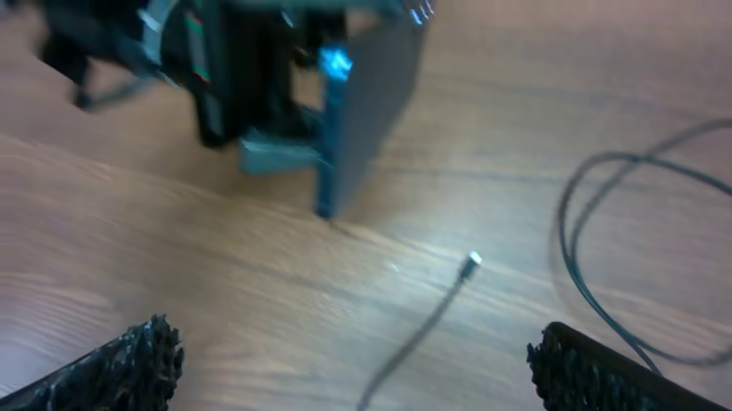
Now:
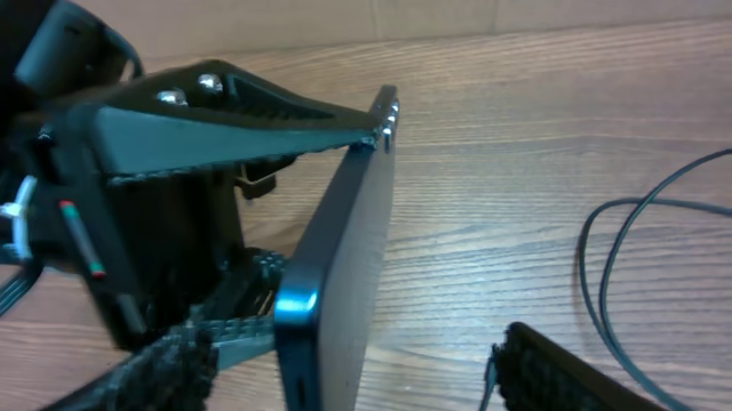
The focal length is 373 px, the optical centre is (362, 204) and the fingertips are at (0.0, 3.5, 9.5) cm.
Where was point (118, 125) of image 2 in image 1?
out of view
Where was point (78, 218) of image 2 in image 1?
[198, 30]
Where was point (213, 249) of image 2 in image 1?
[270, 93]
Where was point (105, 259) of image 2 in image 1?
[211, 68]
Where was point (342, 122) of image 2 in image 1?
out of view
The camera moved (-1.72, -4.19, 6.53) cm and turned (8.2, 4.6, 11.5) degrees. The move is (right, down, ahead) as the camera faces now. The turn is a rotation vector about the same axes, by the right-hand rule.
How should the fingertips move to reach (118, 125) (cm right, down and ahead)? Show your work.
Match in image 1: out of view, so can't triangulate
Depth ≈ 9.6 cm
Right of the camera = (x − centre x) × depth / focal length = (118 − 362) × 9.6 / 373 = -6.3 cm
Down from the camera = (y − centre y) × depth / focal length = (125 − 204) × 9.6 / 373 = -2.0 cm
From the fingertips = (right, down, depth) − fingertips = (-6.3, -2.0, 9.6) − (0.0, 3.5, 9.5) = (-6.3, -5.5, 0.1) cm
Would the fingertips close on that exact spot? no
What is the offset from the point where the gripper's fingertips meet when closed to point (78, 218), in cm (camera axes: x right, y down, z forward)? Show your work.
Match in image 1: (198, 30)
Lens distortion: small
Corrected for the turn = (198, 30) rotated by (-8.2, -4.6, -11.5) degrees = (144, 123)
Shift in y = 123 − 218 = -95 px
Pixels from centre = 123 − 204 = -81 px
Depth = (focal length × move down − pixels from centre × move ahead) / shift = (373 × (-4.19) − (-81) × 6.53) / (-95) = (-1562.87 − (-528.93)) / (-95) = -1033.94 / (-95) = 10.9 cm
Right of the camera = (x − centre x) × depth / focal length = (78 − 362) × 10.9 / 373 = -8.3 cm
Down from the camera = (y − centre y) × depth / focal length = (218 − 204) × 10.9 / 373 = 0.4 cm
From the fingertips = (right, down, depth) − fingertips = (-8.3, 0.4, 10.9) − (0.0, 3.5, 9.5) = (-8.3, -3.1, 1.4) cm
Would the fingertips close on that exact spot? no
